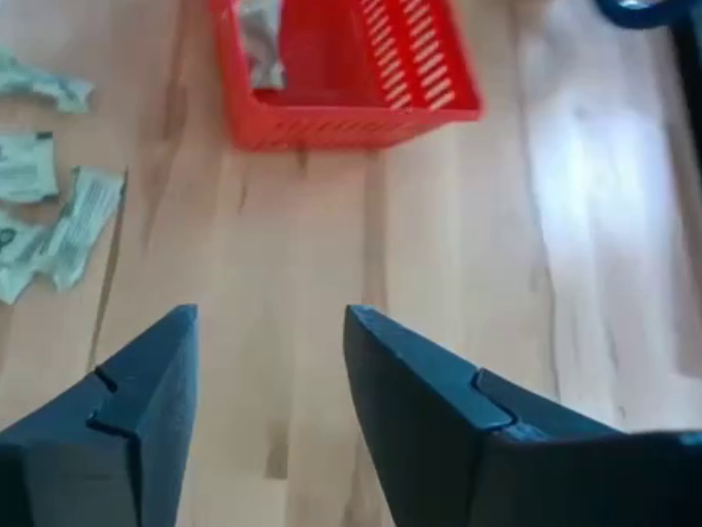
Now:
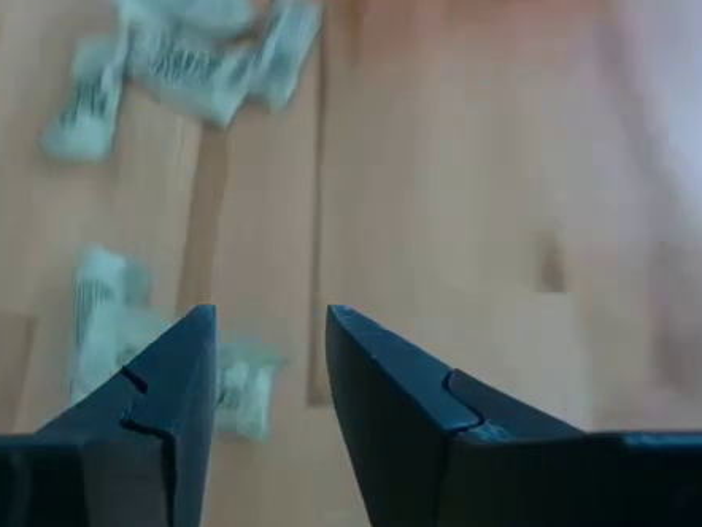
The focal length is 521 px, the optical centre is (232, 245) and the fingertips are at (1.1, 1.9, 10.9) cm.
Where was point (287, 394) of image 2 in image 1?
out of view
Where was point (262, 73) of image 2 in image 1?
[50, 256]
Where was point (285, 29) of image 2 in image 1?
[79, 211]
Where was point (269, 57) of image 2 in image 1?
[59, 240]
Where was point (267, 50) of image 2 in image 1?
[59, 231]
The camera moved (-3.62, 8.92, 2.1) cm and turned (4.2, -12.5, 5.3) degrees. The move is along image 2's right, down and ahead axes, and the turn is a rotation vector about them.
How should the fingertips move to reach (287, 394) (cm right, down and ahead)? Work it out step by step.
Match in image 1: out of view, so can't triangulate
Depth ≈ 15.8 cm
Right of the camera = (x - centre x) · depth / focal length = (287 - 232) · 15.8 / 521 = 1.7 cm
Down from the camera = (y - centre y) · depth / focal length = (394 - 245) · 15.8 / 521 = 4.5 cm
From the fingertips = (right, down, depth) - fingertips = (1.7, 4.5, 15.8) - (1.1, 1.9, 10.9) = (0.6, 2.6, 4.9) cm
If I closed now, would that point be between the fingertips? no
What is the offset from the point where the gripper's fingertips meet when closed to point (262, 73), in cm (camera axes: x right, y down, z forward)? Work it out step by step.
Match in image 1: (50, 256)
Lens distortion: small
Without the rotation = (50, 256) rotated by (-4.2, 12.5, -5.3) degrees = (173, 304)
Shift in y = 304 - 73 = 231 px
Pixels from centre = 304 - 245 = 59 px
Depth = (focal length · move down - pixels from centre · move ahead) / shift = (521 · 8.92 - 59 · 2.1) / 231 = (4647.32 - 123.9) / 231 = 4523.42 / 231 = 19.6 cm
Right of the camera = (x - centre x) · depth / focal length = (262 - 232) · 19.6 / 521 = 1.1 cm
Down from the camera = (y - centre y) · depth / focal length = (73 - 245) · 19.6 / 521 = -6.5 cm
From the fingertips = (right, down, depth) - fingertips = (1.1, -6.5, 19.6) - (1.1, 1.9, 10.9) = (0.0, -8.4, 8.7) cm
If I closed now, would that point be between the fingertips? no
